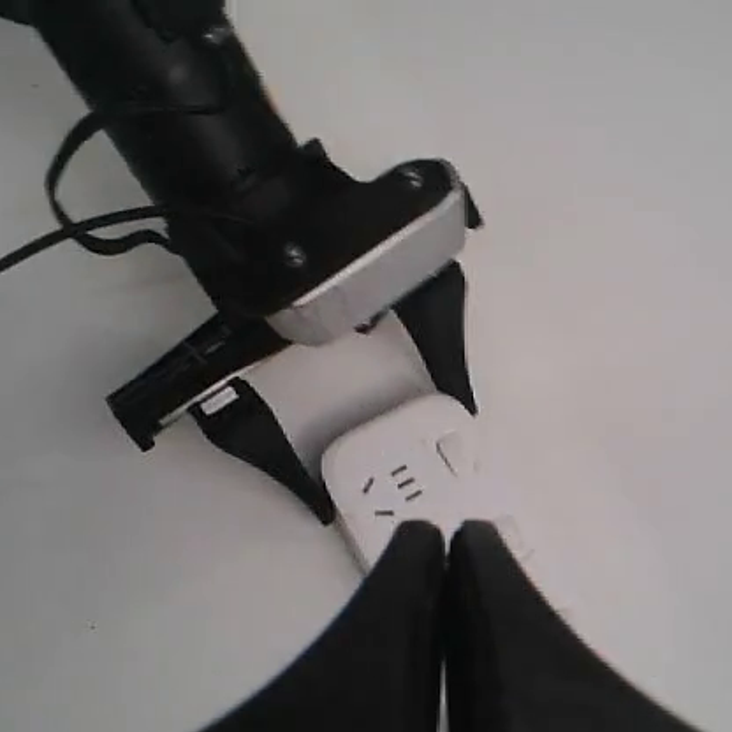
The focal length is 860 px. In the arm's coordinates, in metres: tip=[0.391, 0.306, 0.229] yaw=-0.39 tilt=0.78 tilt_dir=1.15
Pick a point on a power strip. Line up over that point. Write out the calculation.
Power strip: pixel (410, 465)
Where the gripper would land: (401, 729)
Gap right in the picture ≈ 0.000 m
Gap up in the picture ≈ 0.098 m
Picture right, in the arm's axes = (cos(yaw), sin(yaw)) = (cos(-0.39), sin(-0.39)) = (0.925, -0.380)
Picture up, in the arm's axes = (-sin(yaw), cos(yaw)) = (0.380, 0.925)
Move = gap right × picture right + gap up × picture up = 0.000 × (0.925, -0.380) + 0.098 × (0.380, 0.925) = (0.037, 0.091) m
Goal = tip + move = (0.391, 0.306) + (0.037, 0.091) = (0.428, 0.397) m
Distance to move = √(0.037² + 0.091²) = 0.098 m
Lined up before the move (within 0.02 m)? 0.098 ≥ 0.02, so no
